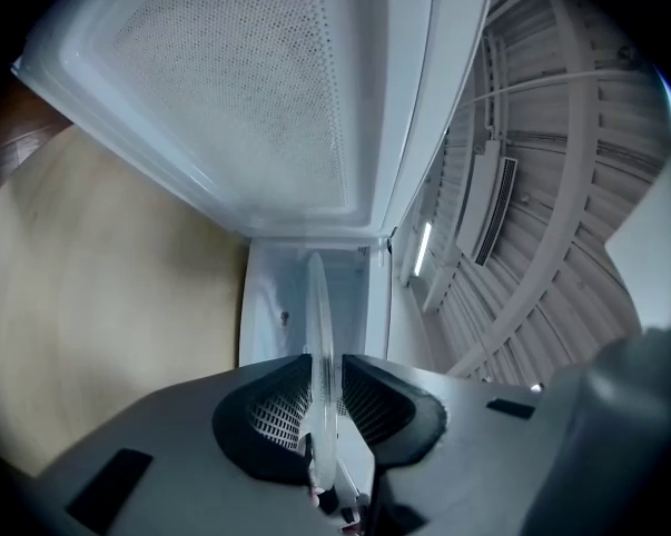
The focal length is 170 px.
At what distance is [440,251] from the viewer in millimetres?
3278

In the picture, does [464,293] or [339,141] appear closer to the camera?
[339,141]

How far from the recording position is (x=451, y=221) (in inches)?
113.85

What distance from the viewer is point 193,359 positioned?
6.53 inches

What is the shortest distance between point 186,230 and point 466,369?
324.2 centimetres

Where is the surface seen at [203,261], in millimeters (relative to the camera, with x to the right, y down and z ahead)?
(-183, -10, 196)

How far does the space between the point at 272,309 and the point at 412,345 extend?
11.178ft

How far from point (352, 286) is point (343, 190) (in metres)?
0.369

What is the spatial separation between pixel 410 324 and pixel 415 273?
1182 mm

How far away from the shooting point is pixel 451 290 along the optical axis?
303.2cm

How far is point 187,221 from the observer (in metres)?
0.165

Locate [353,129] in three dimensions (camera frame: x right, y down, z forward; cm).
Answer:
(1.3, -9.6, 9.8)

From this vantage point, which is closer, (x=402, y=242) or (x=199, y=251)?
(x=199, y=251)

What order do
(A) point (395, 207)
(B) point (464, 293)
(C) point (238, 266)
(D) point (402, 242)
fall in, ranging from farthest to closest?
1. (D) point (402, 242)
2. (B) point (464, 293)
3. (C) point (238, 266)
4. (A) point (395, 207)

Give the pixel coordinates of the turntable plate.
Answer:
(319, 323)

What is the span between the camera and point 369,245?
0.256 metres

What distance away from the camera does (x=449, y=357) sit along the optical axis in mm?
2652

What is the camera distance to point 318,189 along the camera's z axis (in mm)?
165
